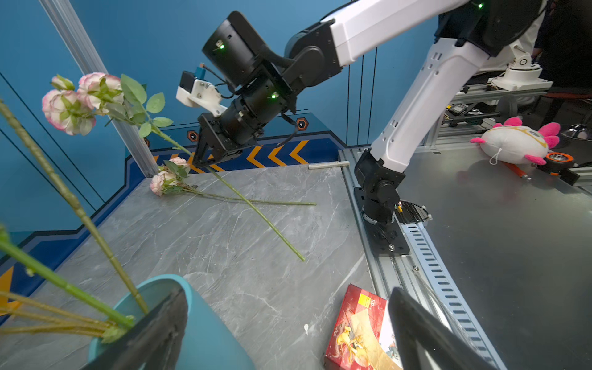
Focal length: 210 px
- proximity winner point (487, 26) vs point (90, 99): point (487, 26)
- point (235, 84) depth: 285 millimetres
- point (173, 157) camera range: 799 millimetres
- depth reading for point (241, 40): 258 millimetres
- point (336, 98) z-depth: 650 millimetres
